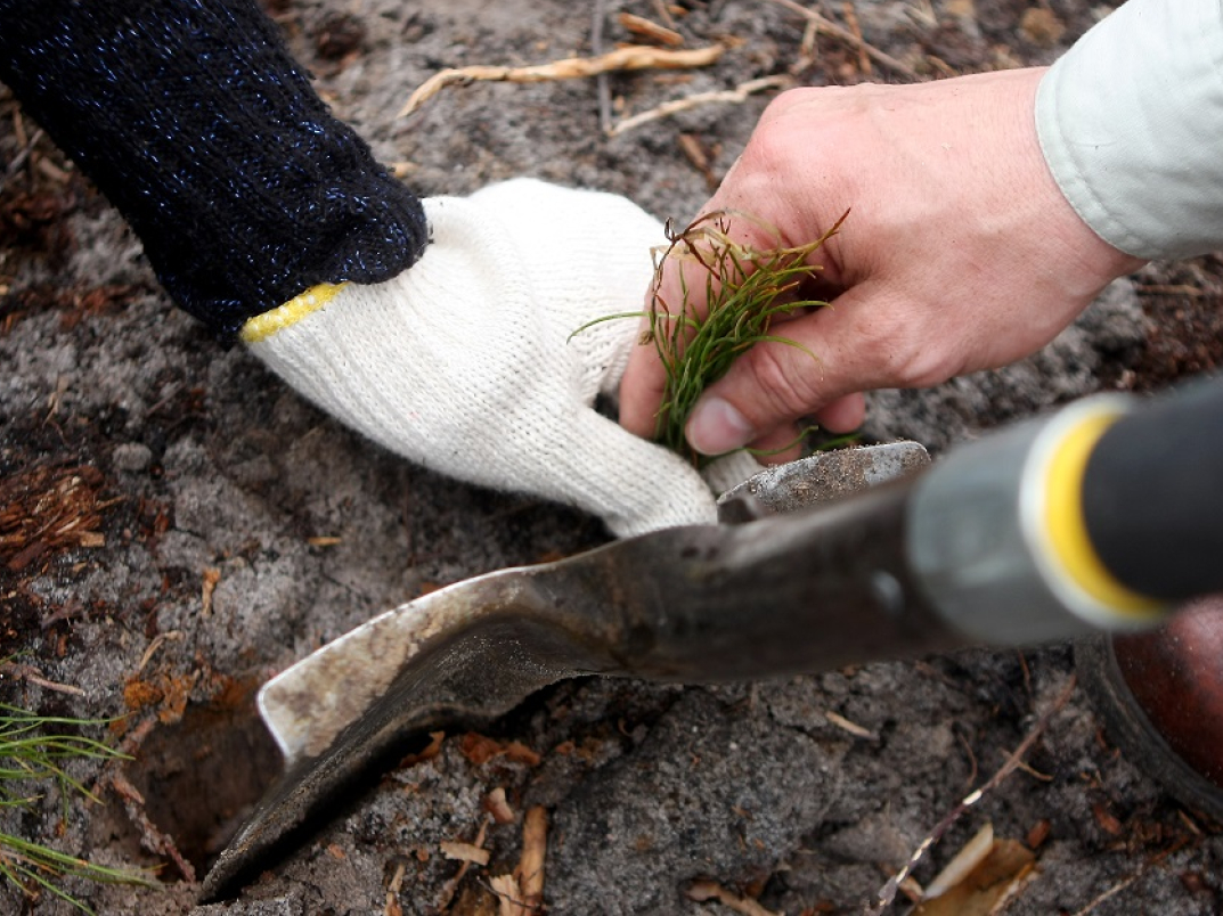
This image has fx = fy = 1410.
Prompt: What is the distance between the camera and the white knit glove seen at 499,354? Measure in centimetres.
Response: 50.9 centimetres

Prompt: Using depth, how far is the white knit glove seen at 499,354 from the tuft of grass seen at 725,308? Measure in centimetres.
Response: 8.6 centimetres

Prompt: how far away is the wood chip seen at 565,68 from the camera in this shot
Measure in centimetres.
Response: 64.9 centimetres

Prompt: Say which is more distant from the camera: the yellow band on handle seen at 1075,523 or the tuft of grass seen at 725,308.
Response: the tuft of grass

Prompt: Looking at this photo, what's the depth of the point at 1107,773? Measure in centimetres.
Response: 55.5 centimetres

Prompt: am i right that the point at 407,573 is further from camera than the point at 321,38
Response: nope

